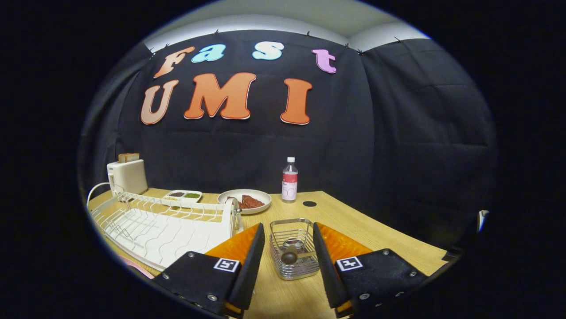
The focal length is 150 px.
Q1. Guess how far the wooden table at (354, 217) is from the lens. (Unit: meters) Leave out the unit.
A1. 0.385

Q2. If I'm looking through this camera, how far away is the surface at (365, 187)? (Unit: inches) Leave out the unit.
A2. 30.0

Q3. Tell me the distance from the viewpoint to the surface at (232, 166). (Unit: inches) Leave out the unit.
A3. 25.1

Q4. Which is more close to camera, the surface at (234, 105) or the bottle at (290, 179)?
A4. bottle at (290, 179)

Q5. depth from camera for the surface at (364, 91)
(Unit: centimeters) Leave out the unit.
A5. 72.7

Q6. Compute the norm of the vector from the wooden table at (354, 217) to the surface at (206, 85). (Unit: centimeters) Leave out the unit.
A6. 90.5

